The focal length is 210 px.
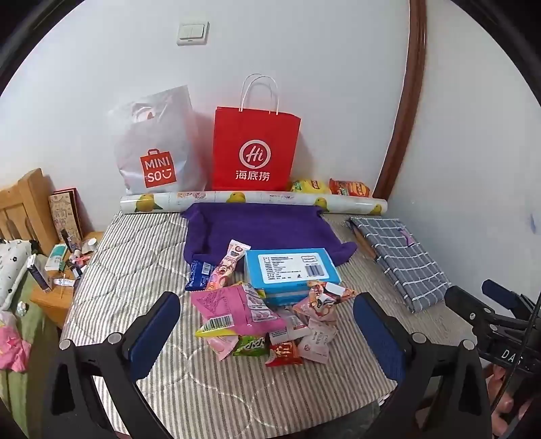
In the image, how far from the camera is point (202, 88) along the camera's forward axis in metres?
0.47

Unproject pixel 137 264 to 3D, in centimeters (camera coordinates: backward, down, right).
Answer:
(-36.5, 6.2, -26.6)

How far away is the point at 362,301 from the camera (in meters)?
0.10

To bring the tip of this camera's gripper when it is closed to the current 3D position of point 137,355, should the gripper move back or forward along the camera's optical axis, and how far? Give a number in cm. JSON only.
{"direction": "back", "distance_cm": 7.3}

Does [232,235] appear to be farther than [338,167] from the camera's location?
No

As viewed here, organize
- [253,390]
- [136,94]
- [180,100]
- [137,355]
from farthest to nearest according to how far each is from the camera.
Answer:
[136,94] → [180,100] → [253,390] → [137,355]

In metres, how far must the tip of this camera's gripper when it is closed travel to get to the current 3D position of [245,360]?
0.20

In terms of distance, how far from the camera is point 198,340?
0.886 feet

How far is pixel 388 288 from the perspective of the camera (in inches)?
16.13

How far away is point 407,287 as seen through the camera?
373 mm

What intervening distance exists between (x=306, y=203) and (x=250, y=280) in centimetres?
34.5

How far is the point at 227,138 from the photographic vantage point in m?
0.49

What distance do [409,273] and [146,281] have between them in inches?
23.17

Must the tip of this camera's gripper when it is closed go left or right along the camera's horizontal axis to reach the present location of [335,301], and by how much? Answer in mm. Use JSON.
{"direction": "right", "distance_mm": 103}

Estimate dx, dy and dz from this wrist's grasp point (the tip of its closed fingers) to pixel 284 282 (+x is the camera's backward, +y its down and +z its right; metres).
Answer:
(-0.187, 0.040, 0.027)

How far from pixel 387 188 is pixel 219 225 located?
2.366 feet

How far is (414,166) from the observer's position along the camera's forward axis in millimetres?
634

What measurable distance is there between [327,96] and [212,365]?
76.1cm

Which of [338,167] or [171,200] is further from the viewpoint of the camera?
[338,167]

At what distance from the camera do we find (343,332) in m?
0.31

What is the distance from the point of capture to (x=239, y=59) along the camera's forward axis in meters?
0.43

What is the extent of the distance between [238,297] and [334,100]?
0.67 metres

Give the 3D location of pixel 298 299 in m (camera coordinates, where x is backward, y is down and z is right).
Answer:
(-0.342, 0.111, 0.054)

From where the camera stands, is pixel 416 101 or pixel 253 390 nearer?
pixel 253 390

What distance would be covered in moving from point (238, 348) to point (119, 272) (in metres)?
0.28

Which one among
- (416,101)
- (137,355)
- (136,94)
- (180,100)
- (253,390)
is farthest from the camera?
(416,101)

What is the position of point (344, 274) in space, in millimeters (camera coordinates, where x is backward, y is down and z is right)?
(-436, 89, 172)
